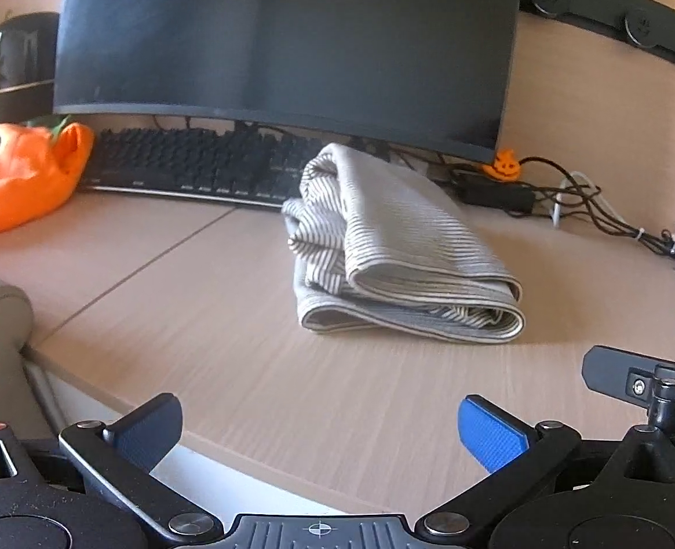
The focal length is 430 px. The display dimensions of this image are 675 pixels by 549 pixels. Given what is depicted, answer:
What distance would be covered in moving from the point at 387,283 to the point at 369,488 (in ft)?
0.470

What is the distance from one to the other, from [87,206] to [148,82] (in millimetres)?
222

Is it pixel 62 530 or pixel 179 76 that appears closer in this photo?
pixel 62 530

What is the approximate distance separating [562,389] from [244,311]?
245mm

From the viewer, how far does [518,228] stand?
21.22 inches

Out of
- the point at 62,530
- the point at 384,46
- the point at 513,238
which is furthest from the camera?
the point at 513,238

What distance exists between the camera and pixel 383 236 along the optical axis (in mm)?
302

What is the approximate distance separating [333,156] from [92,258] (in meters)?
0.250

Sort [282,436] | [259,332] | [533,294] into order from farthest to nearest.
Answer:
1. [533,294]
2. [259,332]
3. [282,436]

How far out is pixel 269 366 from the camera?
0.274 m

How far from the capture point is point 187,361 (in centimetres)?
26.8

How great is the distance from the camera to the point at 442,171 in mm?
636

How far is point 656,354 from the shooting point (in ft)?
1.048

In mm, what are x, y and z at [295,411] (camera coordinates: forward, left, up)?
(243, 24, -80)

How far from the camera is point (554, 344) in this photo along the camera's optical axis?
0.323 m

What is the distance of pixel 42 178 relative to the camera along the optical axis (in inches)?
17.65

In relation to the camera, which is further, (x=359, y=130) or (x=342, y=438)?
(x=359, y=130)

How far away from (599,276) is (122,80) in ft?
2.384

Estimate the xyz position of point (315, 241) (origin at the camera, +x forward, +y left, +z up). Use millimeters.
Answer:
(314, 16, 24)

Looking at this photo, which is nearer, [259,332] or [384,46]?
[259,332]

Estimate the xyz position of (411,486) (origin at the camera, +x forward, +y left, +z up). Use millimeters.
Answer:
(203, -39, -109)

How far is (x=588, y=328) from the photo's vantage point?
0.346 m

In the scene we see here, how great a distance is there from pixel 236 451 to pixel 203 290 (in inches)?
6.47
